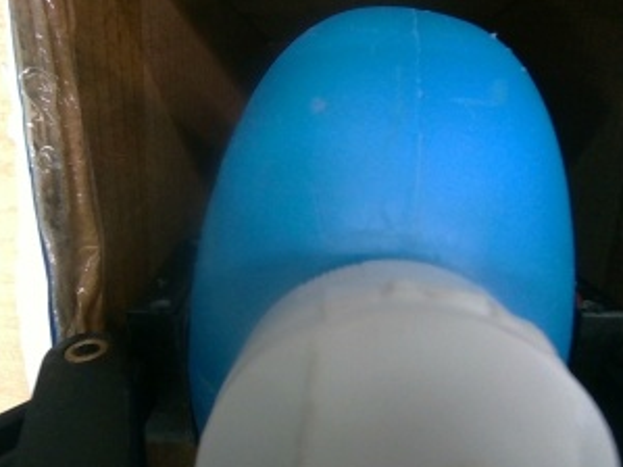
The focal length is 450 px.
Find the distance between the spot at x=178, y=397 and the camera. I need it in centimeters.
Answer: I'd say 8.9 centimeters.
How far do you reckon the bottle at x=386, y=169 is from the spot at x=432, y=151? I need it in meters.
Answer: Just about 0.009 meters.
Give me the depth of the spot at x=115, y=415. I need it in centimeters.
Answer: Maybe 6.6 centimeters.
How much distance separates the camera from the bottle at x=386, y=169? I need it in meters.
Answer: 0.076 meters.
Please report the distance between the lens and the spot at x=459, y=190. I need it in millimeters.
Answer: 78 millimeters, roughly.
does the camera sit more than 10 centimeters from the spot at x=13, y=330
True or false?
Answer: true
